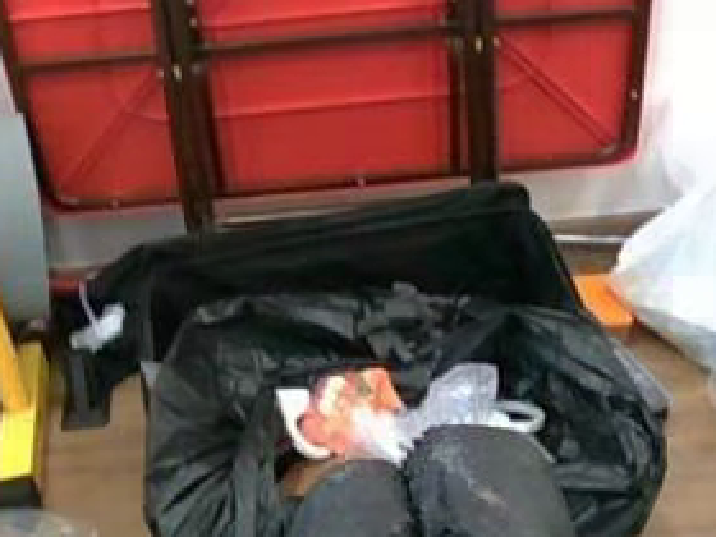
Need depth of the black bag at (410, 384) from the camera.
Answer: Looks like 4 feet.
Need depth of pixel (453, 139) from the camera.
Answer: Looks like 5 feet.
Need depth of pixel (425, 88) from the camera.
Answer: Looks like 5 feet.
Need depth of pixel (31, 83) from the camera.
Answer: Looks like 5 feet.
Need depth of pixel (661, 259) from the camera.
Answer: Looks like 5 feet.
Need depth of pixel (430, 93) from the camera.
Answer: Looks like 5 feet.
